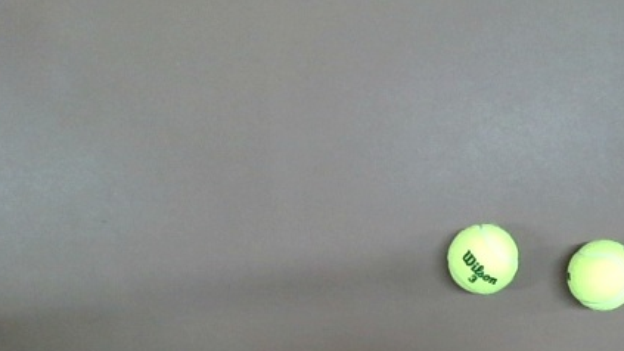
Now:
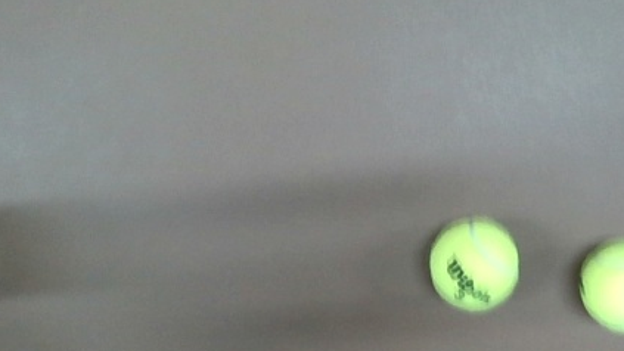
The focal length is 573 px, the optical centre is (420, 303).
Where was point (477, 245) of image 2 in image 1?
[486, 240]
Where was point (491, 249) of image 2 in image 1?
[497, 244]
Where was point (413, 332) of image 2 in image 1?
[433, 318]
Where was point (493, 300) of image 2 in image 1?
[499, 282]
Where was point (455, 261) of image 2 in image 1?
[469, 251]
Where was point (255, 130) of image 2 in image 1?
[310, 155]
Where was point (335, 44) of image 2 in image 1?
[375, 90]
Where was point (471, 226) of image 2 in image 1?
[481, 226]
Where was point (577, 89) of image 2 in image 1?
[560, 124]
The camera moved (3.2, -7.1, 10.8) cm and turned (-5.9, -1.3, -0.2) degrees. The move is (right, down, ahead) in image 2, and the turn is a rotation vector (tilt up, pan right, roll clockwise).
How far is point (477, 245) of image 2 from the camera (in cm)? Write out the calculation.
Same point in image 1: (486, 240)
Lens distortion: small
Without the rotation = (486, 240) rotated by (5.9, 1.3, 0.2) degrees = (501, 179)
Parallax in y = 179 - 245 = -66 px
Pixels from centre = 179 - 303 = -124 px
Depth = (focal length × move down - pixels from centre × move ahead) / parallax = (573 × (-7.1) - (-124) × 10.8) / (-66) = (-4068.3 - (-1339.2)) / (-66) = -2729.1 / (-66) = 41.4 cm
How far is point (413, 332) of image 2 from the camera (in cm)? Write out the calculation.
Same point in image 1: (433, 318)
Lens distortion: small
Without the rotation = (433, 318) rotated by (5.9, 1.3, 0.2) degrees = (446, 259)
Parallax in y = 259 - 332 = -73 px
Pixels from centre = 259 - 303 = -44 px
Depth = (focal length × move down - pixels from centre × move ahead) / parallax = (573 × (-7.1) - (-44) × 10.8) / (-73) = (-4068.3 - (-475.2)) / (-73) = -3593.1 / (-73) = 49.2 cm
